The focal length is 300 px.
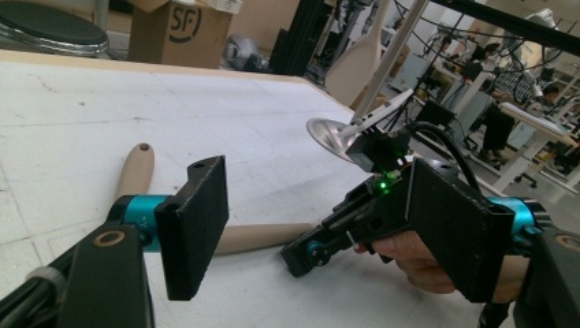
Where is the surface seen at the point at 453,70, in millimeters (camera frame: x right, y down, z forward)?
(1934, -1082, 3454)

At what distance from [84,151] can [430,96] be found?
3.889 meters

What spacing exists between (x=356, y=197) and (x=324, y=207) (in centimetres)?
8.3

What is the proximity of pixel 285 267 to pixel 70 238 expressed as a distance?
15.0 cm

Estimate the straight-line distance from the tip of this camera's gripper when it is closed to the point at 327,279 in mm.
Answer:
162

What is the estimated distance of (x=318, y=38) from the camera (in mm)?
3439

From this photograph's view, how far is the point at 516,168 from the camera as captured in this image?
249.3 cm

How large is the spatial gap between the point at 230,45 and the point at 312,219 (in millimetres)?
2385

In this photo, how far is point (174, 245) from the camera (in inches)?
2.80

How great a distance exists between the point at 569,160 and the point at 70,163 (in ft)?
17.558

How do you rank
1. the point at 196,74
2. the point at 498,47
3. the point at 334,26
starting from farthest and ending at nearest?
the point at 334,26 → the point at 498,47 → the point at 196,74

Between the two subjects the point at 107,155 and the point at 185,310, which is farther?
the point at 107,155

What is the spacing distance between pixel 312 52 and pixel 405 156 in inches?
129.60

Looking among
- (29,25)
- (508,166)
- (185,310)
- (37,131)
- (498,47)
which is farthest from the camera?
(498,47)

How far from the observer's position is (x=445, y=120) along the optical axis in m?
2.800

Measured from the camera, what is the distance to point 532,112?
8.554 ft

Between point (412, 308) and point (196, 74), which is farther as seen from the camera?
point (196, 74)

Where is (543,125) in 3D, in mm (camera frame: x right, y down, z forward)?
(1939, -284, 2233)

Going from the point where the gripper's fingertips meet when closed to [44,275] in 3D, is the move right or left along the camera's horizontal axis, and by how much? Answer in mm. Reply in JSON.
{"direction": "left", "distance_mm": 60}

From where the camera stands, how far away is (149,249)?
7.8cm

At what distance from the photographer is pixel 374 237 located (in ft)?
0.700

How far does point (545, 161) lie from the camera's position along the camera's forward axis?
3.502 metres

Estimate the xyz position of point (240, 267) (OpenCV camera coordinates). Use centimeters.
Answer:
(-3.6, 7.9, 22.1)

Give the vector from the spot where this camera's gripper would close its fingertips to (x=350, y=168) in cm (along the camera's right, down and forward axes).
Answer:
(8.1, 0.3, 32.7)

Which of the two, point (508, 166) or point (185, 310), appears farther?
point (508, 166)

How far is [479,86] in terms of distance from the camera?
288.8 centimetres

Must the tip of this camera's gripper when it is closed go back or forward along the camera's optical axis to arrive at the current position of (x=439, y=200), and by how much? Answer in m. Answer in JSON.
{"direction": "back", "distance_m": 0.029}
